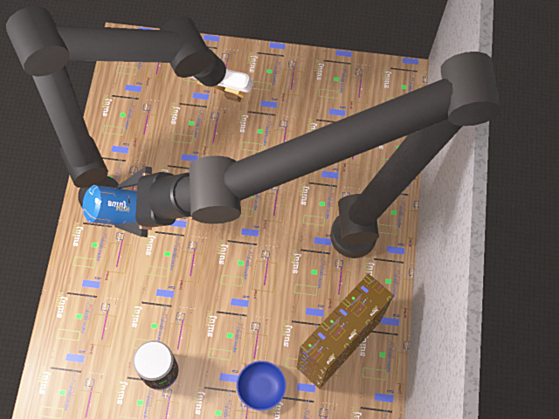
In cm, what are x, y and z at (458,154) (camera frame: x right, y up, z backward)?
(29.2, 8.9, -138.0)

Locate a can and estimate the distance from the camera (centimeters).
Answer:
(155, 365), 154.2 centimeters

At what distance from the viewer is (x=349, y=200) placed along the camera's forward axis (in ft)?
5.38

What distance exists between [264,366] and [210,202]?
0.54 m

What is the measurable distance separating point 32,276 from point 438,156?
1366 millimetres

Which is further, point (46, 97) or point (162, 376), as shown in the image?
point (162, 376)

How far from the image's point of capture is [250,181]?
1219 mm

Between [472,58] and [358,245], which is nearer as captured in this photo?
[472,58]

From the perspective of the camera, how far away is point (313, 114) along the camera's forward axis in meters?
1.86

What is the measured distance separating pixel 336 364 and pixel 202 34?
0.83 metres

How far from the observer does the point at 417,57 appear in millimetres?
2740

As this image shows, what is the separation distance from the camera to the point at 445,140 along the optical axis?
1.28m

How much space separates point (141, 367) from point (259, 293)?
0.30m

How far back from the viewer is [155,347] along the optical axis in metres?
1.55

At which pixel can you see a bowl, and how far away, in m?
(261, 385), 1.637 m

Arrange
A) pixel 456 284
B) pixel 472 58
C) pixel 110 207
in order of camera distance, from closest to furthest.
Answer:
1. pixel 472 58
2. pixel 456 284
3. pixel 110 207

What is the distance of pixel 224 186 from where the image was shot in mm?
1221

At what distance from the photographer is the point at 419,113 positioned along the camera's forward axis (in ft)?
3.88

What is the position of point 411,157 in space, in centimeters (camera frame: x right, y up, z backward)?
(21.2, 8.3, -135.3)
